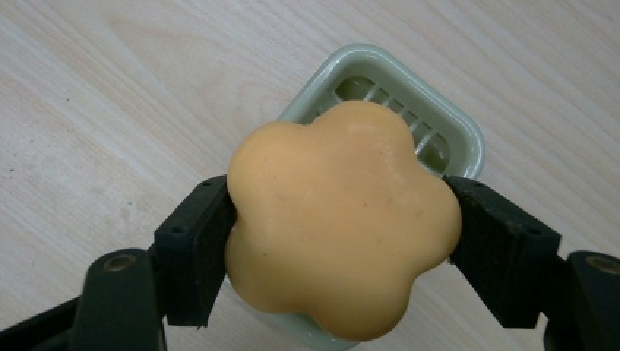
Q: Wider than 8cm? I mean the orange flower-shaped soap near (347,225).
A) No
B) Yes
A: A
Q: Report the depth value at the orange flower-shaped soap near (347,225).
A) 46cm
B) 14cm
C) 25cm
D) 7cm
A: D
